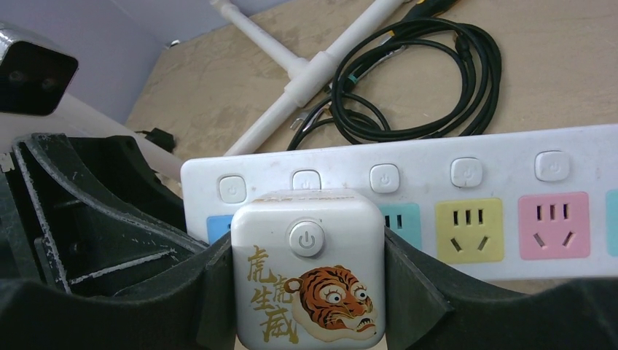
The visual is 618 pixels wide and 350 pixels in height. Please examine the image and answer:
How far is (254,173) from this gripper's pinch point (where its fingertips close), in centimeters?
4.9

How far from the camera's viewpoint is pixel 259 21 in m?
0.568

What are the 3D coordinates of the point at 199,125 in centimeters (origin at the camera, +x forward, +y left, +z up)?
(52.0, 19.1, 8.8)

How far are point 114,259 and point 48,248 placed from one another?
0.029 m

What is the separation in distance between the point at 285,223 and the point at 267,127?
0.295 meters

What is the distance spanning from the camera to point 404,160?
0.540ft

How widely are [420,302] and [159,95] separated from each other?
701 mm

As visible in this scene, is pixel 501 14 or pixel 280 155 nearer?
pixel 280 155

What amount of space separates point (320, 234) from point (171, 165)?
0.302 m

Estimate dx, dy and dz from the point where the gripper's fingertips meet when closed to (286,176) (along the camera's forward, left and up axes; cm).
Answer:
(2.4, 1.4, 2.8)

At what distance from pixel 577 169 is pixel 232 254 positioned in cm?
16.9

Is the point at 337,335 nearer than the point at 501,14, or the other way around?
the point at 337,335

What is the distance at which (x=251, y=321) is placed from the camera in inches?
4.37

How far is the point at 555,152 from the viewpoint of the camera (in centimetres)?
15.7

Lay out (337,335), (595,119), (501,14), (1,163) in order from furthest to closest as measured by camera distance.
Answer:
(501,14), (595,119), (1,163), (337,335)

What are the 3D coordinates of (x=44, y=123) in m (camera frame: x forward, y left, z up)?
(0.195, 0.168, 0.035)

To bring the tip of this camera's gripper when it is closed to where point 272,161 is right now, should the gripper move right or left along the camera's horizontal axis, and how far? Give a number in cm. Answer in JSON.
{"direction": "left", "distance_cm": 2.1}

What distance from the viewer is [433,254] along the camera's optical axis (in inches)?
6.44

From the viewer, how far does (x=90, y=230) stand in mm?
163

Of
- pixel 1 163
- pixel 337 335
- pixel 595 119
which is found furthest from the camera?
pixel 595 119

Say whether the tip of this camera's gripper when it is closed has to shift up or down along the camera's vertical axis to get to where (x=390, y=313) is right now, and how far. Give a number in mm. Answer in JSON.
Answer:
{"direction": "down", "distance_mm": 24}

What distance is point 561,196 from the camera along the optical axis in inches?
6.17

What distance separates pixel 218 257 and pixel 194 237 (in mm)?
81

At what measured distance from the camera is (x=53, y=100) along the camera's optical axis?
0.624 feet

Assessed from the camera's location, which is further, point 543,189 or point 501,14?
point 501,14

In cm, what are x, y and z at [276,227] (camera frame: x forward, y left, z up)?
(11.2, 1.4, -1.7)

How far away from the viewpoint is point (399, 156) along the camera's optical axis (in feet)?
0.540
